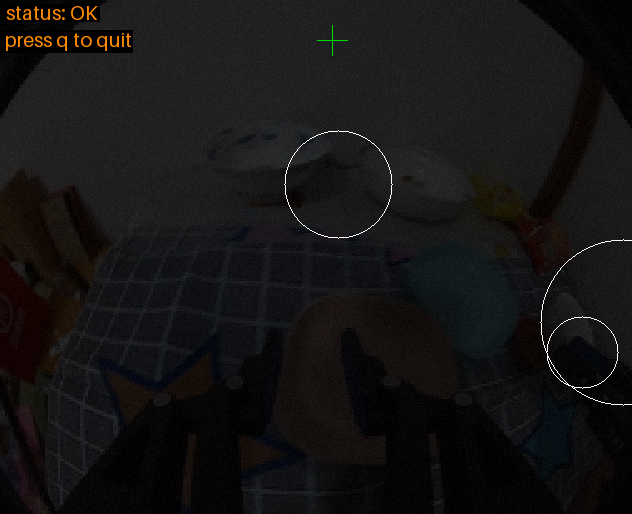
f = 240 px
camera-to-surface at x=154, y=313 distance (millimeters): 198
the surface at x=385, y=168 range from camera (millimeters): 392
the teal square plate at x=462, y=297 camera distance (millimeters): 256
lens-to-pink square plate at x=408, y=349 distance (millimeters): 196
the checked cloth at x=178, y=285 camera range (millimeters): 219
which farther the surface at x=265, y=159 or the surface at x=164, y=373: surface at x=265, y=159
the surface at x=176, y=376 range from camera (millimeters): 163
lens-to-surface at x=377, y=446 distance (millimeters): 152
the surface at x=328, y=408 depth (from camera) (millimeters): 176
